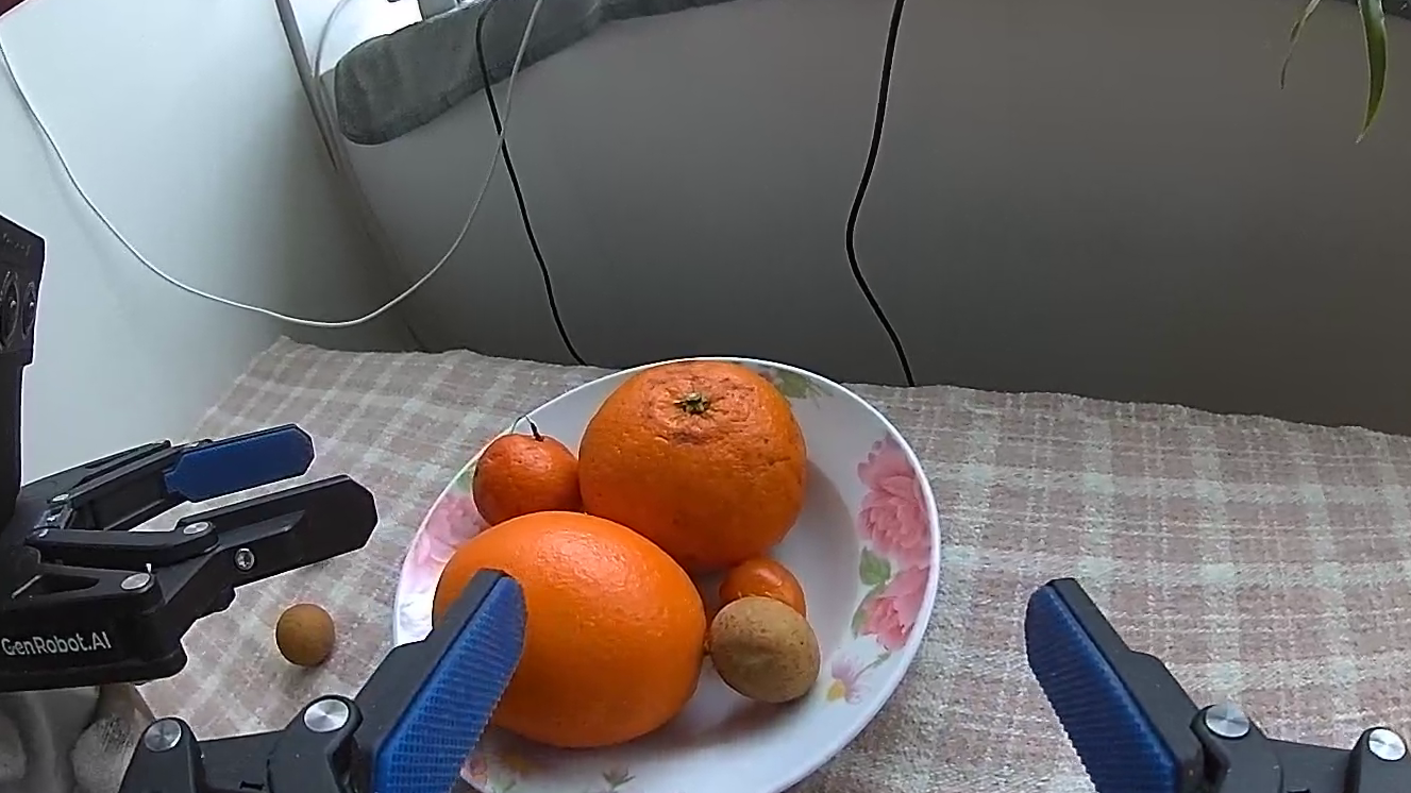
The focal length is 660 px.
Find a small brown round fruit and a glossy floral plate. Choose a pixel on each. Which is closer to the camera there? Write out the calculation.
Small brown round fruit: at (762, 647), depth ≈ 15.3 cm
Glossy floral plate: at (862, 552), depth ≈ 19.3 cm
Compare the depths: 15.3 < 19.3
Closer to the camera: small brown round fruit
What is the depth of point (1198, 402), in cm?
36.1
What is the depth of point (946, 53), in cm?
29.0
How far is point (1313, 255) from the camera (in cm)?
27.4
